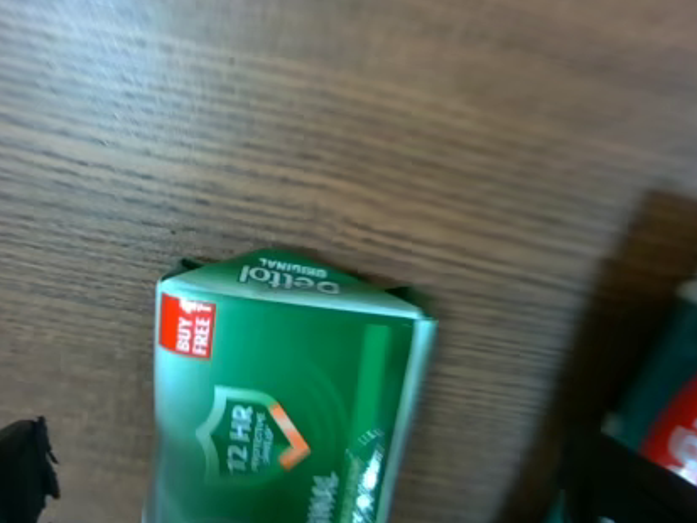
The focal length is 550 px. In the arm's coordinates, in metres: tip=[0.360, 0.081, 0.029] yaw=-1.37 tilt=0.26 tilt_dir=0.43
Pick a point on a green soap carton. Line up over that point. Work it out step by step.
Green soap carton: at (277, 422)
Where the gripper would land: (304, 410)
Gap right in the image ≈ -0.006 m
Gap up in the image ≈ -0.003 m
Image right, in the arm's axes = (cos(yaw), sin(yaw)) = (cos(-1.37), sin(-1.37)) = (0.199, -0.980)
Image up, in the arm's axes = (-sin(yaw), cos(yaw)) = (0.980, 0.199)
Move = gap right × image right + gap up × image up = -0.006 × (0.199, -0.980) + (-0.003) × (0.980, 0.199) = (-0.004, 0.005) m
Goal = tip + move = (0.360, 0.081) + (-0.004, 0.005) = (0.356, 0.086) m
Distance to move = √((-0.004)² + 0.005²) = 0.006 m
Lined up to begin with (within 0.02 m)? 0.006 < 0.02, so yes
